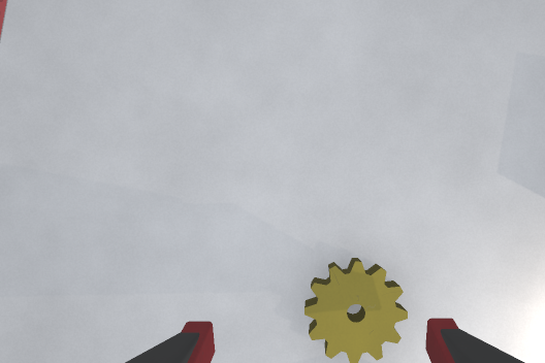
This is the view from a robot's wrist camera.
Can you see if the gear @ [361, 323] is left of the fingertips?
No.

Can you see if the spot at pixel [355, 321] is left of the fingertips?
No.

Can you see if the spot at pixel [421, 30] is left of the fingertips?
No.

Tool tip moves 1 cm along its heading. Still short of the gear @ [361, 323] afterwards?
Yes.

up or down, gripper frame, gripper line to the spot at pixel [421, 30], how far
10.7 cm up.

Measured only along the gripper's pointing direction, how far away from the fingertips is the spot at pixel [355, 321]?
2.2 cm.

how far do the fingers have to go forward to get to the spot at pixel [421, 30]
Close to 6.9 cm.

